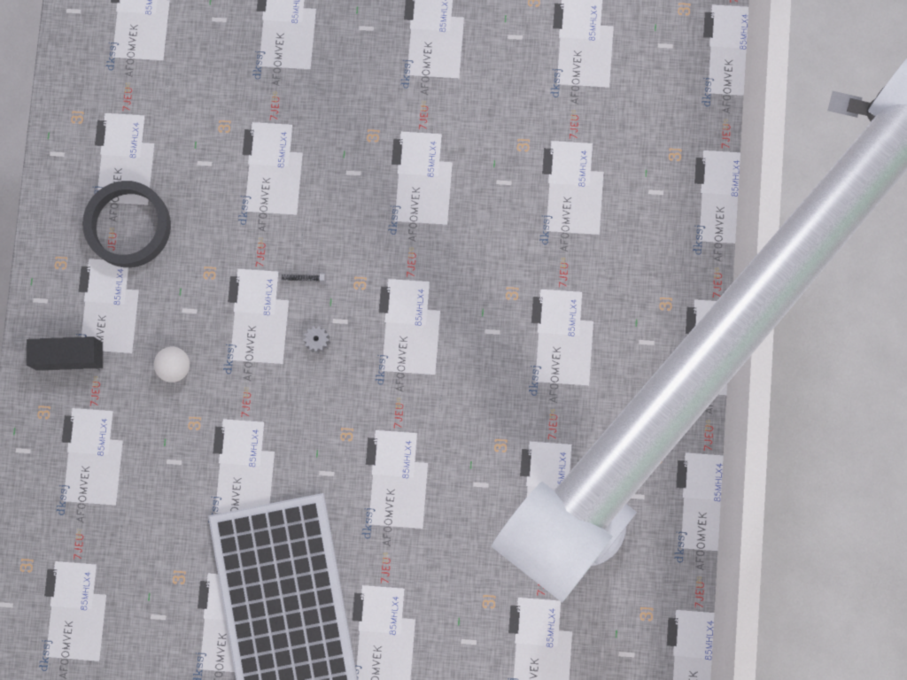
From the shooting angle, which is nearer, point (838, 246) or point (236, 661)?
point (838, 246)

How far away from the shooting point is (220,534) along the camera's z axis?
207.2cm

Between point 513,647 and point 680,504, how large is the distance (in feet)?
0.794

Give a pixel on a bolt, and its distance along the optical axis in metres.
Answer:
[306,277], 2.121 metres

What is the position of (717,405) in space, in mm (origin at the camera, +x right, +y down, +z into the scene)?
(293, 73, 2082)

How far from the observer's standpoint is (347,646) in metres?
2.048

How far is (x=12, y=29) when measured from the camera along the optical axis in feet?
9.355

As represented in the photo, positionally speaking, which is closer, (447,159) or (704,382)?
(704,382)

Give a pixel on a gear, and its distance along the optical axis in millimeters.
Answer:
(320, 343), 2098 millimeters

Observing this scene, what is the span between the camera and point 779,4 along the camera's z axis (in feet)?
6.162

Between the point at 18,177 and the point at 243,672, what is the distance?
1.066 meters

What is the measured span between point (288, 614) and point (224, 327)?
1.089 feet

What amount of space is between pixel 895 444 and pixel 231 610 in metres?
1.083

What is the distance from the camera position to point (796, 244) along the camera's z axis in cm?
156.2

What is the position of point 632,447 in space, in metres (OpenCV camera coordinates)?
(0.143, 0.086, 1.494)

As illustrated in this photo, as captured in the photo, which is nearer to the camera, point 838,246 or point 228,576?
point 838,246

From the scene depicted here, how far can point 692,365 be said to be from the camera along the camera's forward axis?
152.0 cm

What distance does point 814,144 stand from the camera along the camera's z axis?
275.7 cm

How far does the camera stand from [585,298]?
2.110 meters
